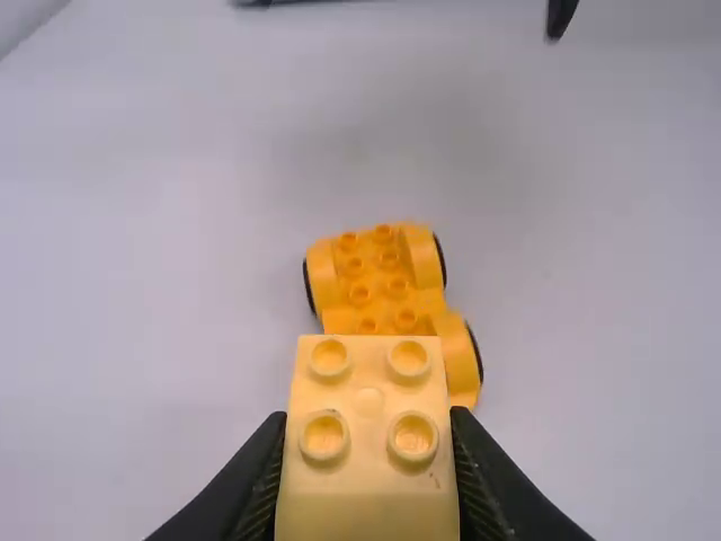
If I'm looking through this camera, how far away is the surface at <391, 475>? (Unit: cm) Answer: Approximately 7.8 cm
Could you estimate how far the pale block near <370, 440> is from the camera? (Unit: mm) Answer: Approximately 83 mm
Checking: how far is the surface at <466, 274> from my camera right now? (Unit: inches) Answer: Approximately 8.4 in
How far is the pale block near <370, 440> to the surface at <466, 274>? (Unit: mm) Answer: Approximately 143 mm
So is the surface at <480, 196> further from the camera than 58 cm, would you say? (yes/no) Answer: No
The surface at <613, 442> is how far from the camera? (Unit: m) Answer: Approximately 0.162 m
